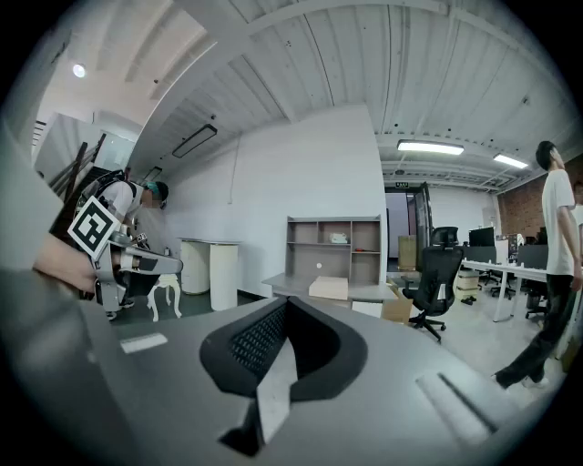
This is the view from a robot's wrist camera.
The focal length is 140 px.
**Question:** Estimate the distance that separates pixel <314, 122> and pixel <267, 238>. [metres] Roughly is fine. Tell me briefly.
**Answer:** Approximately 1.6 m.

**Question:** Less than 5 m between the lens and pixel <168, 202>?
**Answer:** yes

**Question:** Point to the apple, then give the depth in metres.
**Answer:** I can't spot any apple.

**Question:** Where in the image do you see the shelves, and how far from the camera (in metres)?
**Answer:** <332, 239>, 1.2 m

**Question:** Depth-wise, which is further back, the worktop at <282, 284> or pixel <400, 207>? Answer in a sentence.
**Answer:** That's pixel <400, 207>.

